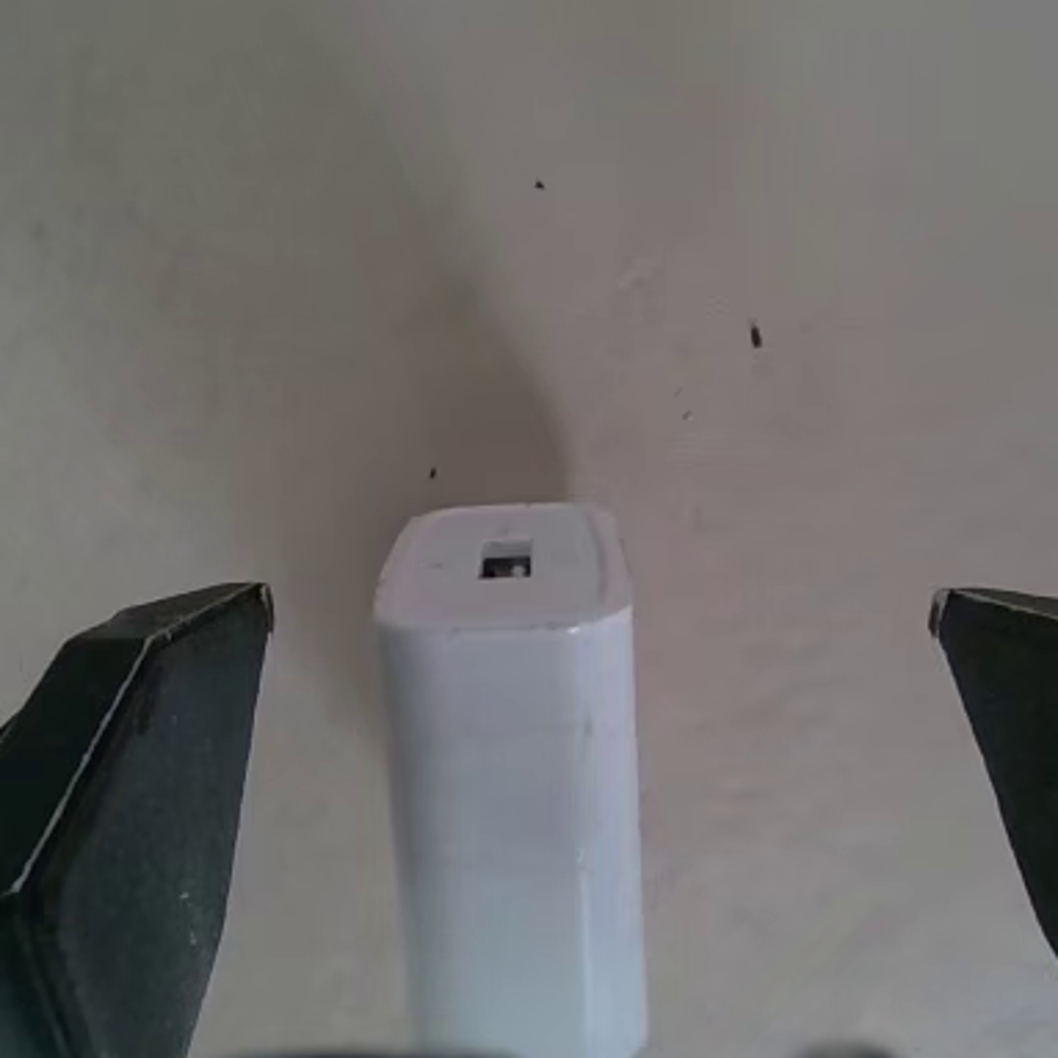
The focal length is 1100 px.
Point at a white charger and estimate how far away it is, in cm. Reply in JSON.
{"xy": [504, 600], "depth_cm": 9.7}
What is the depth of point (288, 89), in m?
0.117
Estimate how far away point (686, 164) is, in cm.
11.8
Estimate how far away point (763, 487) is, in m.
0.126
